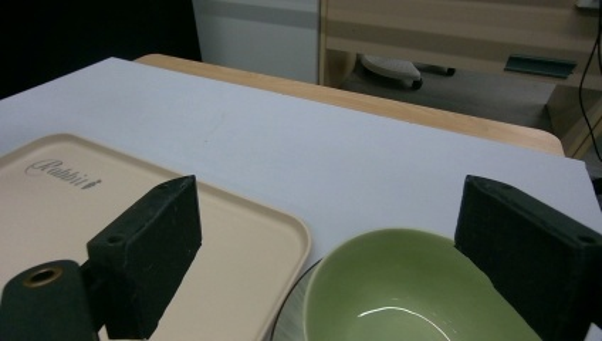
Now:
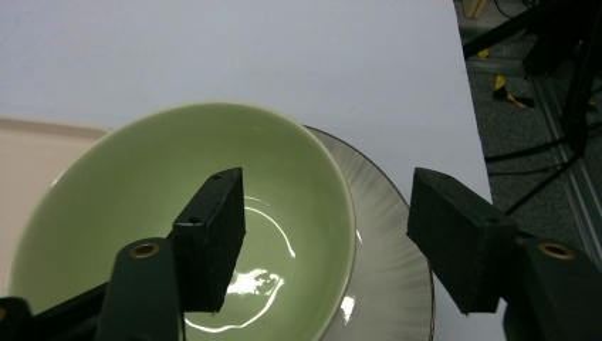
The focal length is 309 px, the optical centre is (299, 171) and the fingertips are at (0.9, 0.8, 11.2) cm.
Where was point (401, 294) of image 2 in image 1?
out of view
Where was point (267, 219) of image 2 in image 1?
[431, 326]
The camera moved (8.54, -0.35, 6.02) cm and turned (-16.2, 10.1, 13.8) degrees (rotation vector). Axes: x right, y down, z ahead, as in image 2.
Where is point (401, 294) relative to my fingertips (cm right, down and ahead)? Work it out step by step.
In image 1: out of view, so can't triangulate
Estimated depth ≈ 14.4 cm
Right of the camera = (x − centre x) × depth ÷ focal length = (401 − 299) × 14.4 ÷ 309 = 4.8 cm
Down from the camera = (y − centre y) × depth ÷ focal length = (294 − 171) × 14.4 ÷ 309 = 5.7 cm
From the fingertips = (right, down, depth) − fingertips = (4.8, 5.7, 14.4) − (0.9, 0.8, 11.2) = (3.9, 4.9, 3.2) cm
Between the fingers? no
